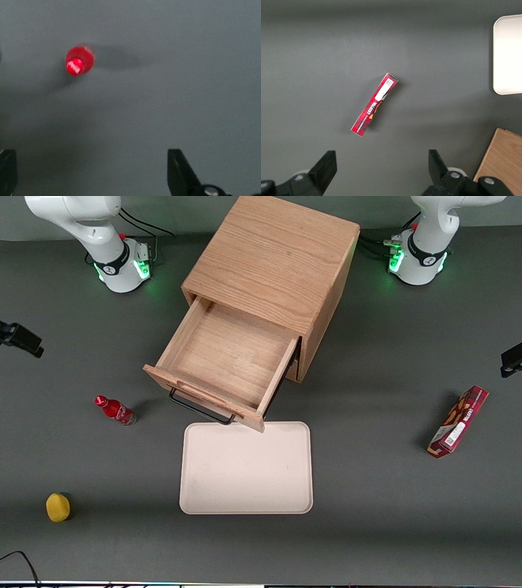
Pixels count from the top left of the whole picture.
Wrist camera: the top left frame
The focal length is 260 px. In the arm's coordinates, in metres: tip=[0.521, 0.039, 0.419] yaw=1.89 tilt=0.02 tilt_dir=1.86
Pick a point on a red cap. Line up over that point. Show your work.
Red cap: at (78, 60)
Spot straight below the gripper: (97, 64)
Gap right in the picture: about -0.030 m
Gap up in the picture: about 0.028 m
Picture right, in the arm's axes = (cos(yaw), sin(yaw)) = (cos(1.89), sin(1.89)) = (-0.314, 0.949)
Picture up, in the arm's axes = (-sin(yaw), cos(yaw)) = (-0.949, -0.314)
Move = gap right * picture right + gap up * picture up = -0.030 * (-0.314, 0.949) + 0.028 * (-0.949, -0.314) = (-0.017, -0.037) m
Target = tip + move = (0.521, 0.039) + (-0.017, -0.037) = (0.504, 0.002) m
Length of the move = sqrt((-0.017)^2 + (-0.037)^2) = 0.041 m
Already lined up (within 0.02 m)? 0.041 >= 0.02, so no
